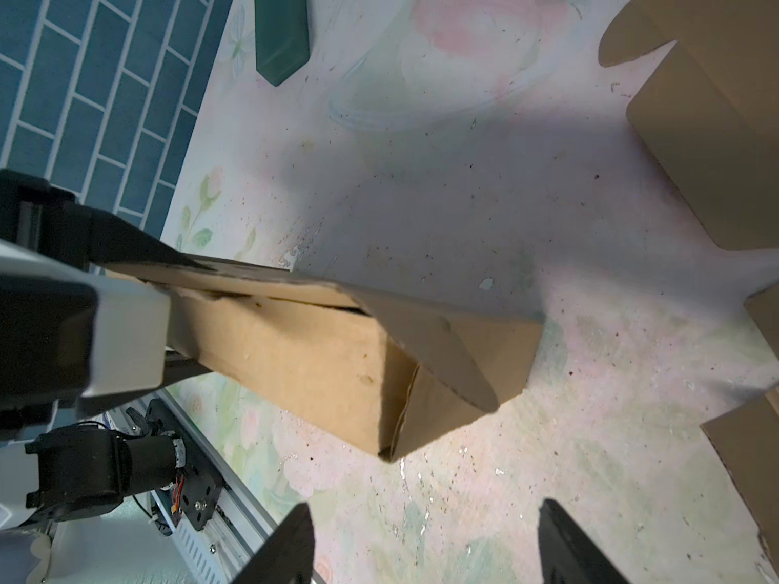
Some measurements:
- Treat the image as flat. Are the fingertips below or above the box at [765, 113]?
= below
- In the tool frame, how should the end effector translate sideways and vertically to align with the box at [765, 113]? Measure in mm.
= 209 right, then 98 up
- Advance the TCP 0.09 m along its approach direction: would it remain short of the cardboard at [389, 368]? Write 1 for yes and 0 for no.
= 0
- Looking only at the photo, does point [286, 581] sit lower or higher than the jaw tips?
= lower
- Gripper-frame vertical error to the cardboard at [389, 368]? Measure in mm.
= 21 up
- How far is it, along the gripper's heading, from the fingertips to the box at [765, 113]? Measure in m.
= 0.174
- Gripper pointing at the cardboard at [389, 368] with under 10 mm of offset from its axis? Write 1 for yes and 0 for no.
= 0
